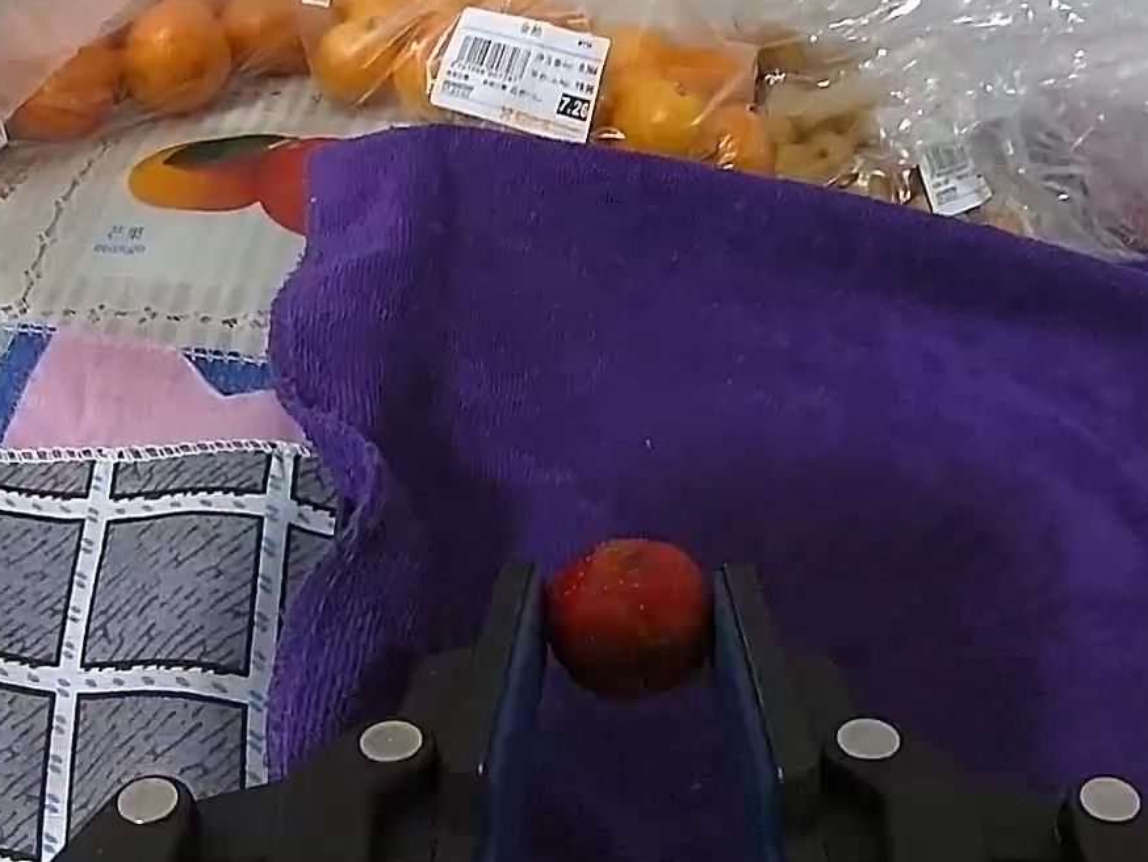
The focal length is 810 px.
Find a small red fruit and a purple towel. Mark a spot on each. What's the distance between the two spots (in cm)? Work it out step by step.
Small red fruit: pixel (627, 610), depth ≈ 10.9 cm
Purple towel: pixel (1035, 486), depth ≈ 21.4 cm
Offset across the image ≈ 12.0 cm
Depth offset = 21.4 − 10.9 = 10.5 cm
Total distance = √(offset across the image² + depth offset²) = √(12.0² + 10.5²) = 15.9 cm
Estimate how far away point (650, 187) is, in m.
0.209
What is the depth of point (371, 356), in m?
0.143
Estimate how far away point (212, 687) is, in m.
0.123
